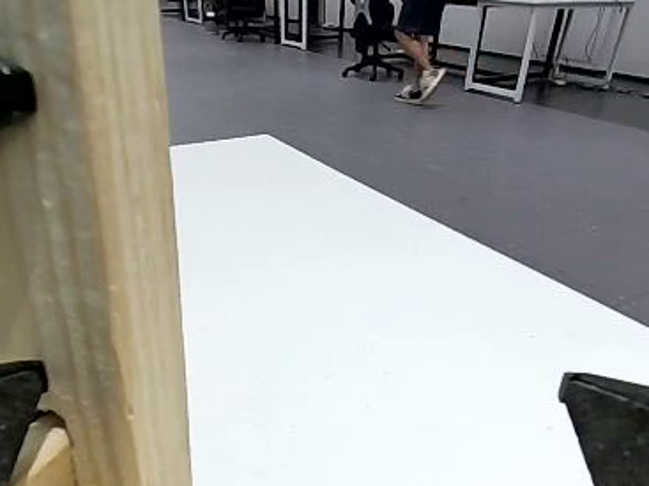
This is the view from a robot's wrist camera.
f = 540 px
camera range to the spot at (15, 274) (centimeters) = 8.7
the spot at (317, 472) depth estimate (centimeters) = 23.1
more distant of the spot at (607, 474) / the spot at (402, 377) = spot at (402, 377)
